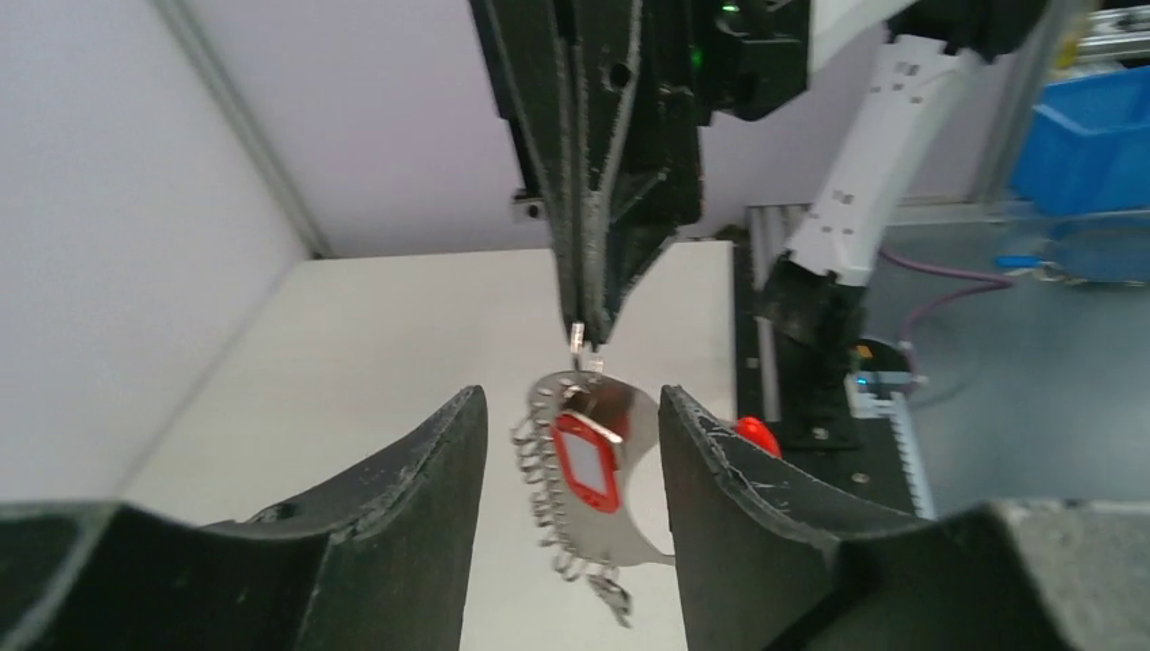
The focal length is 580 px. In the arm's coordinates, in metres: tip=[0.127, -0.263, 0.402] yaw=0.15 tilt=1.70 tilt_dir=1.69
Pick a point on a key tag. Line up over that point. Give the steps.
Key tag: at (589, 437)
Where the gripper would land: (596, 471)
Gap right in the image ≈ 0.000 m
Gap up in the image ≈ 0.006 m
Image right, in the arm's axes = (cos(yaw), sin(yaw)) = (cos(0.15), sin(0.15)) = (0.989, 0.149)
Image up, in the arm's axes = (-sin(yaw), cos(yaw)) = (-0.149, 0.989)
Move = gap right × image right + gap up × image up = 0.000 × (0.989, 0.149) + 0.006 × (-0.149, 0.989) = (-0.001, 0.006) m
Target = tip + move = (0.127, -0.263) + (-0.001, 0.006) = (0.126, -0.257) m
Distance to move = √((-0.001)² + 0.006²) = 0.006 m
Already lined up (within 0.02 m)? 0.006 < 0.02, so yes
